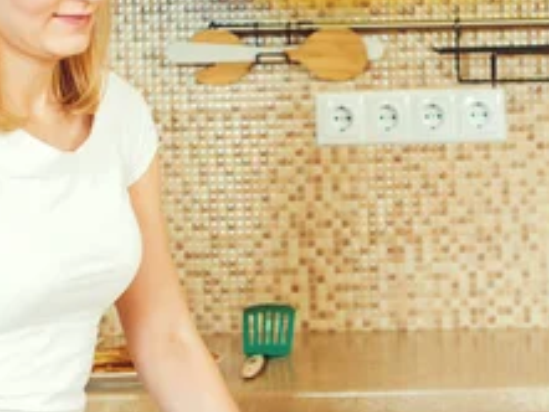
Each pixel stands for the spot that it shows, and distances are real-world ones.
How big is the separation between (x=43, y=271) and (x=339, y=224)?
1440 millimetres

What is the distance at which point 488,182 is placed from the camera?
2.93 metres

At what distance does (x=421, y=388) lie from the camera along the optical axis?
2.41 metres

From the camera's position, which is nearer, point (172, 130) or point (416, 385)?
point (416, 385)

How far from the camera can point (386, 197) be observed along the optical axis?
296cm

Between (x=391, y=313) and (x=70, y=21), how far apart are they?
1496mm

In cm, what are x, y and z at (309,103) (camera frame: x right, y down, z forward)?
(6, -18, 297)

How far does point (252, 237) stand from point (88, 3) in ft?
4.79

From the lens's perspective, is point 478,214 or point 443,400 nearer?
point 443,400

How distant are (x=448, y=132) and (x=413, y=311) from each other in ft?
1.03

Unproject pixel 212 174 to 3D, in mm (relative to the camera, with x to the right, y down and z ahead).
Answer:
(-106, -53, 2998)

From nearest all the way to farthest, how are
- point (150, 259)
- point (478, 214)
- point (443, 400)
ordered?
point (150, 259) → point (443, 400) → point (478, 214)

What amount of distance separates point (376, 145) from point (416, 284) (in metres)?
0.25

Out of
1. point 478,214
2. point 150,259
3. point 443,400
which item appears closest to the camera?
point 150,259

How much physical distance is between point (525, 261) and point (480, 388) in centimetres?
58

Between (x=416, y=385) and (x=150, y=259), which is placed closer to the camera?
(x=150, y=259)

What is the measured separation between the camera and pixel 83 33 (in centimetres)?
157

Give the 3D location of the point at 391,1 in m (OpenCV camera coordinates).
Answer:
(0.20, -0.35, 2.95)

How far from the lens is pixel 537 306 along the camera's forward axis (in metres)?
2.93

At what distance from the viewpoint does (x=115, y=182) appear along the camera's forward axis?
167cm

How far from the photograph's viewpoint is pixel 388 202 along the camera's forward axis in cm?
296

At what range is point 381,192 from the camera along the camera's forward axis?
2.96 meters

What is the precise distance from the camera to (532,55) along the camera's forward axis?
2906 millimetres
